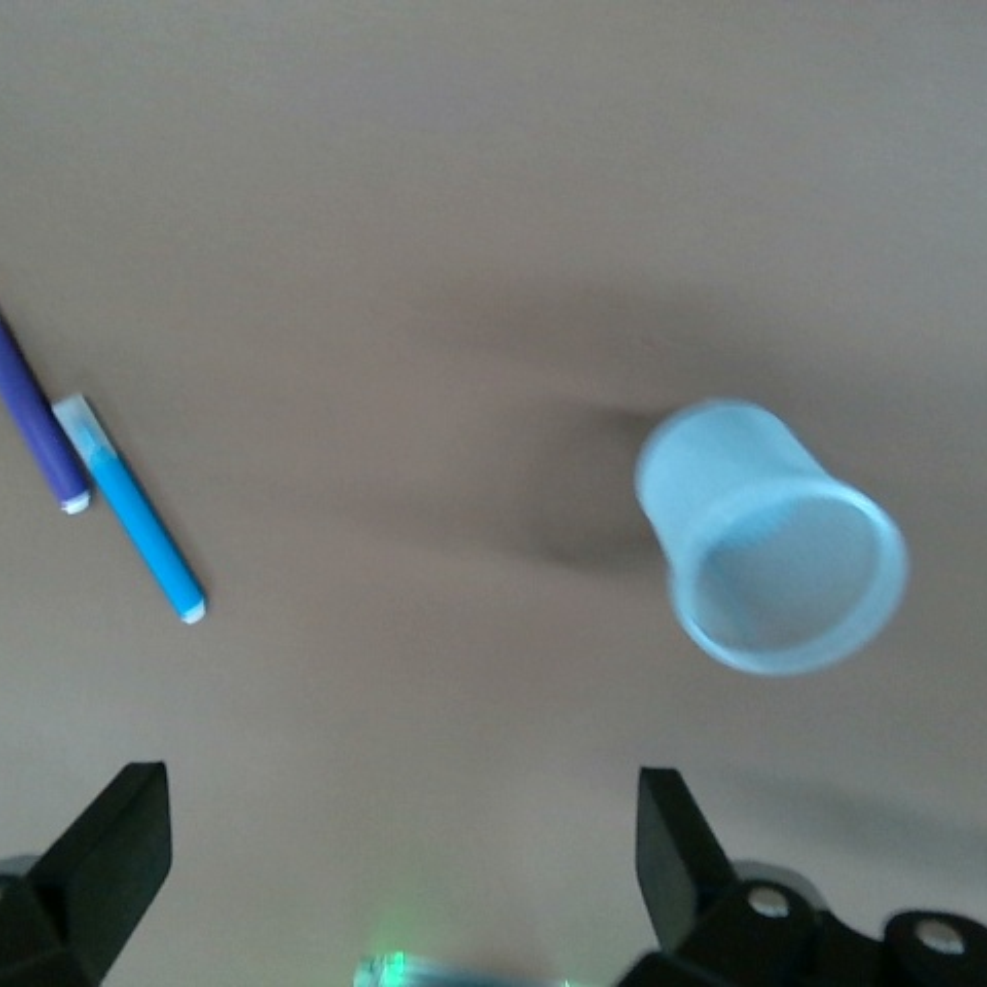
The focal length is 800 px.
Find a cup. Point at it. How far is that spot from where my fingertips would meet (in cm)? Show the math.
Where the fingertips would meet: at (413, 786), depth ≈ 16.4 cm
Cup: at (786, 560), depth ≈ 38.2 cm
Ahead = object depth - fingertip depth = 38.2 - 16.4 = 21.8 cm
Right of the fingertips ≈ 16.5 cm
Down from the fingertips ≈ -2.9 cm
Total distance = sqrt(ahead^2 + right^2 + down^2) = sqrt(21.8^2 + 16.5^2 + (-2.9)^2) = 27.5 cm
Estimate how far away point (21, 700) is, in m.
0.470
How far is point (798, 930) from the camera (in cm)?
9.9
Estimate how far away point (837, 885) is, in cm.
54.3
